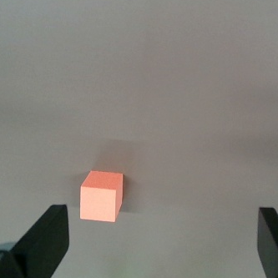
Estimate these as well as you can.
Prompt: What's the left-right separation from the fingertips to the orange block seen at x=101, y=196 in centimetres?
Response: left 13.1 cm

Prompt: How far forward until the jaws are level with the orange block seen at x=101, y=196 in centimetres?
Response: 36.8 cm

